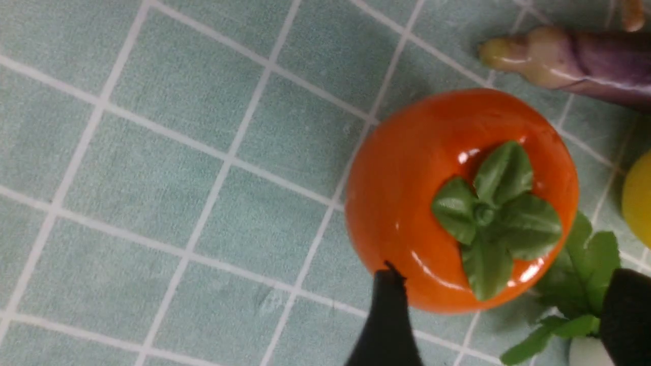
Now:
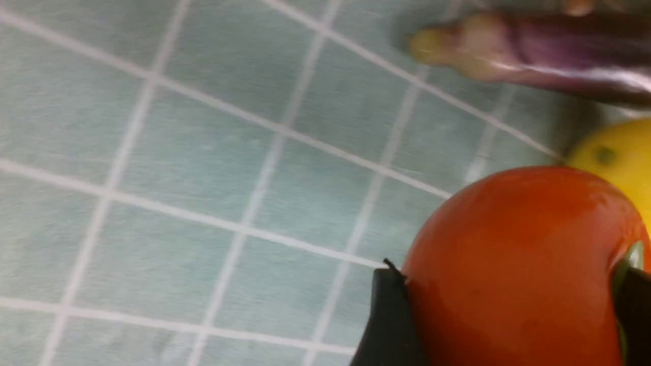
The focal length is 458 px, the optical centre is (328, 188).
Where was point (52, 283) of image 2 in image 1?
[178, 231]
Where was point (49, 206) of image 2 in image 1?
[183, 165]
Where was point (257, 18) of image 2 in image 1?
[354, 21]
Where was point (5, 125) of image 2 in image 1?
[157, 95]
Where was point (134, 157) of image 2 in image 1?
[250, 130]
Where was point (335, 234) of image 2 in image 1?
hidden
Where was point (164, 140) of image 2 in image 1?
[274, 118]
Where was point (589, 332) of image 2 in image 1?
moved
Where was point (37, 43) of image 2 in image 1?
[187, 32]
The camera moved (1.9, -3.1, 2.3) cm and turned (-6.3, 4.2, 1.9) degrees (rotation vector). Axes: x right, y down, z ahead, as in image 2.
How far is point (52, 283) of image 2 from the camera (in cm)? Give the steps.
Same point in image 1: (178, 231)
Lens distortion: small
With the camera's turn undone = (178, 231) rotated by (6.3, -4.2, -1.9) degrees = (141, 187)
Disparity in y = 187 − 283 = -96 px
Pixels from centre = 187 − 188 = -1 px
Depth = (focal length × move down − pixels from centre × move ahead) / disparity = (458 × (-3.1) − (-1) × 2.3) / (-96) = (-1419.8 − (-2.3)) / (-96) = -1417.5 / (-96) = 14.8 cm
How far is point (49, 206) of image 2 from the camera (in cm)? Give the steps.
Same point in image 1: (183, 165)
Lens distortion: small
With the camera's turn undone = (183, 165) rotated by (6.3, -4.2, -1.9) degrees = (142, 118)
Disparity in x = 142 − 49 = 93 px
Pixels from centre = 142 − 328 = -186 px
Depth = (focal length × move right − pixels from centre × move ahead) / disparity = (458 × 1.9 − (-186) × 2.3) / 93 = (870.2 − (-427.8)) / 93 = 1298 / 93 = 14.0 cm
